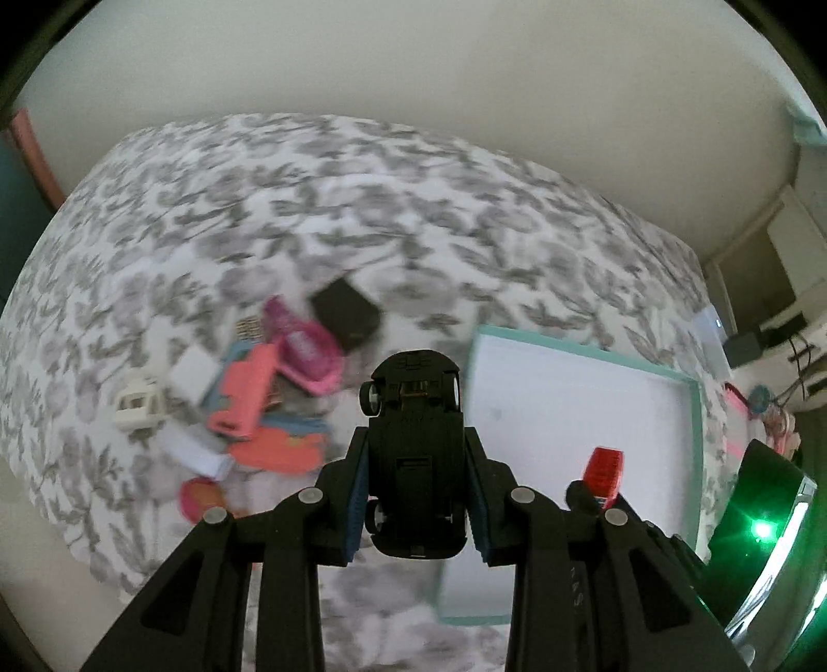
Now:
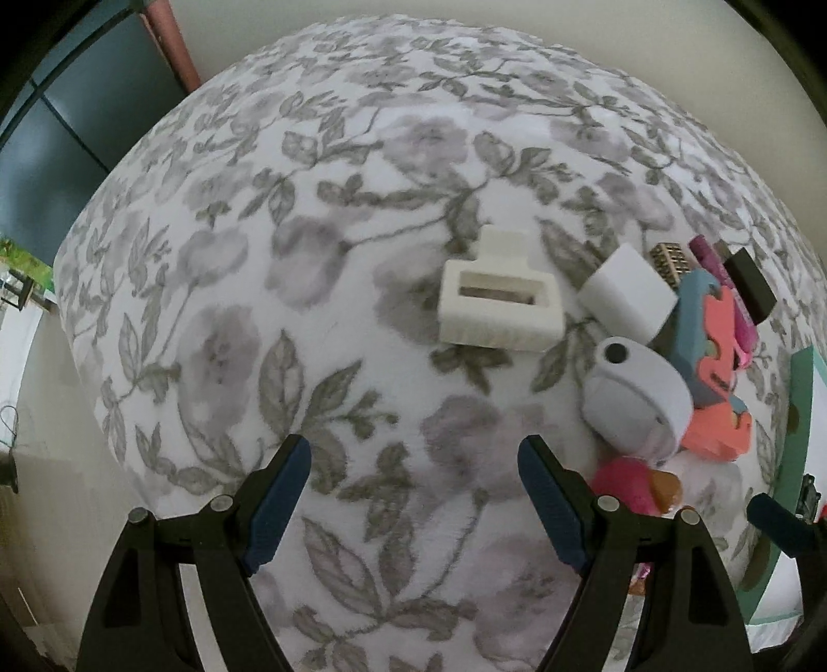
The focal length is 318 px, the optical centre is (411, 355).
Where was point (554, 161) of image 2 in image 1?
[189, 282]
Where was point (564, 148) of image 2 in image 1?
[201, 264]
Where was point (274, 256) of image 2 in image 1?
[77, 396]
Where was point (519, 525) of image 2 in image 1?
[174, 517]
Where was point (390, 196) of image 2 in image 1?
[112, 348]
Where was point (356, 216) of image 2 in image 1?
[101, 365]
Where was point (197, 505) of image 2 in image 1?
[78, 531]
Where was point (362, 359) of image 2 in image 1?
[109, 443]
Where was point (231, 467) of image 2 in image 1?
[83, 506]
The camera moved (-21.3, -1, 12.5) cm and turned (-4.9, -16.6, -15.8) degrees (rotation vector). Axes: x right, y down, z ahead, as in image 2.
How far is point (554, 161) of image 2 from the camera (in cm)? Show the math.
Same point in image 1: (189, 282)
Lens distortion: too large to triangulate
Depth ~ 17.6 cm
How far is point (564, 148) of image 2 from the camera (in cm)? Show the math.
Same point in image 1: (201, 264)
Lens distortion: too large to triangulate
Depth ~ 17.9 cm
